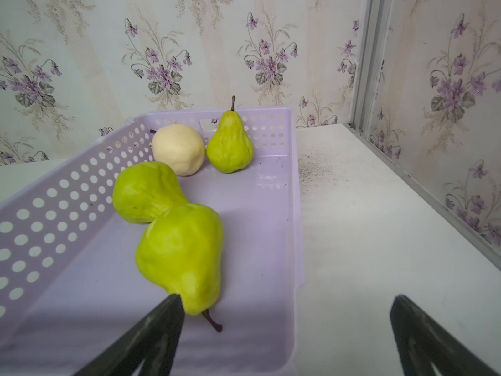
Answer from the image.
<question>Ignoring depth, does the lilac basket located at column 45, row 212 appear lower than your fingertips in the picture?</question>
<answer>No</answer>
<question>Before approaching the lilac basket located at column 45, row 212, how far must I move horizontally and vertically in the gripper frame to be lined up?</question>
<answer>234 mm to the left, then 25 mm down</answer>
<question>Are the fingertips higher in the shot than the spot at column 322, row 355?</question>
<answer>Yes</answer>
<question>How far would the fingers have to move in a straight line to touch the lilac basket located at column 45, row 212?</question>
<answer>Approx. 259 mm</answer>
